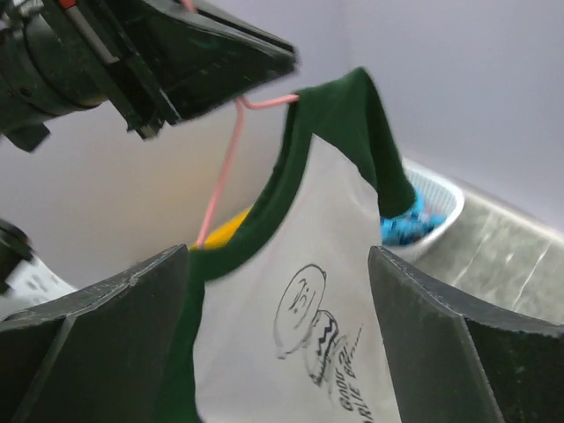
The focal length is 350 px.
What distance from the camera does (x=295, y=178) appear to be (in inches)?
11.49

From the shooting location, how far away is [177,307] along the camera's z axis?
133 millimetres

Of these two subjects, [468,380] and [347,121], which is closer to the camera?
[468,380]

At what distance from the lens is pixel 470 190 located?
2.728 ft

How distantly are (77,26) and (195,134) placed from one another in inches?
24.37

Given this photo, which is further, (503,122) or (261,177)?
(261,177)

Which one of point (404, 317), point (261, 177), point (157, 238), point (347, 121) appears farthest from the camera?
point (261, 177)

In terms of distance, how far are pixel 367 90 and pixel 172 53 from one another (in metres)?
0.25

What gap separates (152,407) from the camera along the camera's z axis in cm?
11.0

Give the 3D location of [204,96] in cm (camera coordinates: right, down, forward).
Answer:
(-5.3, -7.1, 21.5)

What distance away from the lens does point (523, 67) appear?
0.59 metres

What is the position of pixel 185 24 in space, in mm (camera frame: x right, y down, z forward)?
(-55, -100, 185)

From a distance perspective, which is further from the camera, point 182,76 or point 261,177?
point 261,177

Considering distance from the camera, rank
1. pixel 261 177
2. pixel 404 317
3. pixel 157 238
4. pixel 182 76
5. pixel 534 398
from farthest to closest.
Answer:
pixel 261 177, pixel 157 238, pixel 182 76, pixel 404 317, pixel 534 398

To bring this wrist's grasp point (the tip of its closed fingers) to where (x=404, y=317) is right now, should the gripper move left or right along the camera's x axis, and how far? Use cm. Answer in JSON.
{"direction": "right", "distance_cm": 3.9}

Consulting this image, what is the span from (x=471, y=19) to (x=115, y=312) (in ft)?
2.46

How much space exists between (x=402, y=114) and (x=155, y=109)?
78.5cm

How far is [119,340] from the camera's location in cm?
8.8

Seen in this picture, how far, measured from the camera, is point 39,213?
662mm

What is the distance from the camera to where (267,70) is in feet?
0.69

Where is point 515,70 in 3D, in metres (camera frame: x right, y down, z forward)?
(0.402, -0.247, 0.605)

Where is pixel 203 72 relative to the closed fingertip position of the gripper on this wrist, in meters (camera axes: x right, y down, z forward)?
(-0.046, -0.100, 0.056)

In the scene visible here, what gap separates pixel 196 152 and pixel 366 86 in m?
0.51

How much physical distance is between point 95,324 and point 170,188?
0.76 metres

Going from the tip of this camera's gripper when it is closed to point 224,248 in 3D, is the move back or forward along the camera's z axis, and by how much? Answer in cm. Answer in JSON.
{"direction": "forward", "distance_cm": 9.5}

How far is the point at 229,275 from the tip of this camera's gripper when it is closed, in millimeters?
111

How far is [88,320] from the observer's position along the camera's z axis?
0.07m
